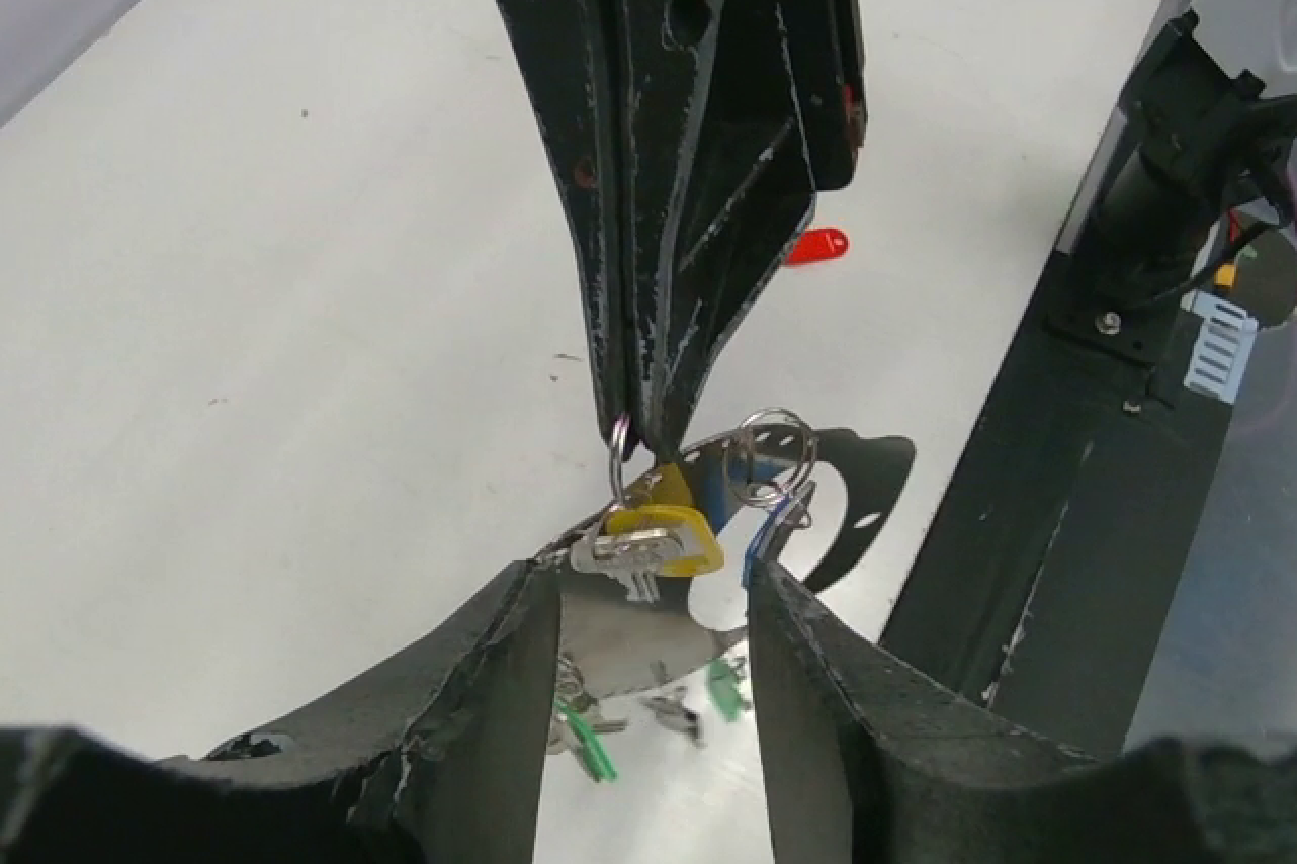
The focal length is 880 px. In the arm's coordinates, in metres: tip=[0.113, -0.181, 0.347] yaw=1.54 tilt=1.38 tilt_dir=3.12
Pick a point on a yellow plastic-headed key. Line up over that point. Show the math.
Yellow plastic-headed key: pixel (656, 514)
Going straight down, the gripper lands at: (668, 823)
Gap right in the picture ≈ -0.001 m
Gap up in the picture ≈ 0.027 m
Picture right, in the arm's axes = (cos(yaw), sin(yaw)) = (cos(1.54), sin(1.54)) = (0.031, 1.000)
Picture up, in the arm's axes = (-sin(yaw), cos(yaw)) = (-1.000, 0.031)
Move = gap right × picture right + gap up × picture up = -0.001 × (0.031, 1.000) + 0.027 × (-1.000, 0.031) = (-0.027, 0.000) m
Target = tip + move = (0.113, -0.181) + (-0.027, 0.000) = (0.086, -0.181) m
Length of the move = √((-0.027)² + 0.000²) = 0.027 m
Already lined up (within 0.02 m)? 0.027 ≥ 0.02, so no
